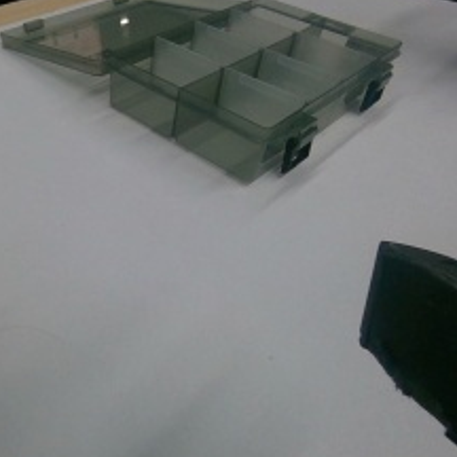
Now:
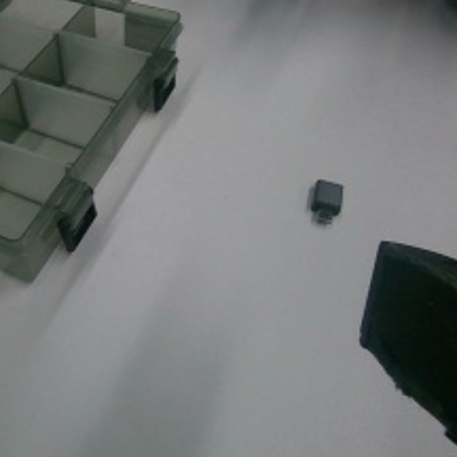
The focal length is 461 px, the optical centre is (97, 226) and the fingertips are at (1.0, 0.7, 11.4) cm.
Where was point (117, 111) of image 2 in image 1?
[344, 85]
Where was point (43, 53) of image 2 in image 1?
[284, 41]
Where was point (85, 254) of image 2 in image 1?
[292, 181]
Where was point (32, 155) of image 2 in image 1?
[277, 90]
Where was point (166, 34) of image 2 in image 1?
[384, 54]
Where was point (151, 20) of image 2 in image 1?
[371, 44]
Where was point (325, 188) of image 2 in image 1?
out of view
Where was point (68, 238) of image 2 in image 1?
[288, 159]
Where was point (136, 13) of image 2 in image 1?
[359, 38]
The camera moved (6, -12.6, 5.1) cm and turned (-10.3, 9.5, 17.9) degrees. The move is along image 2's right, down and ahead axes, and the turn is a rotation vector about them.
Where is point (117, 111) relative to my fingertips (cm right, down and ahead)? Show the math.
In image 1: (344, 85)
Lens distortion: small
Corrected for the turn = (344, 85) rotated by (10.3, -9.5, -17.9) degrees = (203, -59)
Shift in y = -59 - 111 = -170 px
Pixels from centre = -59 - 226 = -285 px
Depth = (focal length × move down - pixels from centre × move ahead) / shift = (461 × (-12.6) - (-285) × 5.1) / (-170) = (-5808.6 - (-1453.5)) / (-170) = -4355.1 / (-170) = 25.6 cm
Right of the camera = (x - centre x) × depth / focal length = (117 - 97) × 25.6 / 461 = 1.1 cm
Down from the camera = (y - centre y) × depth / focal length = (111 - 226) × 25.6 / 461 = -6.4 cm
From the fingertips = (right, down, depth) - fingertips = (1.1, -6.4, 25.6) - (1.0, 0.7, 11.4) = (0.1, -7.1, 14.2) cm
Would the fingertips close on that exact spot? no
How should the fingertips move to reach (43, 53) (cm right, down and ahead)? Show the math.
In image 1: (284, 41)
Lens distortion: small
Corrected for the turn = (284, 41) rotated by (10.3, -9.5, -17.9) degrees = (134, -94)
Shift in y = -94 - 53 = -147 px
Pixels from centre = -94 - 226 = -320 px
Depth = (focal length × move down - pixels from centre × move ahead) / shift = (461 × (-12.6) - (-320) × 5.1) / (-147) = (-5808.6 - (-1632)) / (-147) = -4176.6 / (-147) = 28.4 cm
Right of the camera = (x - centre x) × depth / focal length = (43 - 97) × 28.4 / 461 = -3.3 cm
Down from the camera = (y - centre y) × depth / focal length = (53 - 226) × 28.4 / 461 = -10.7 cm
From the fingertips = (right, down, depth) - fingertips = (-3.3, -10.7, 28.4) - (1.0, 0.7, 11.4) = (-4.3, -11.4, 17.0) cm
Would the fingertips close on that exact spot? no
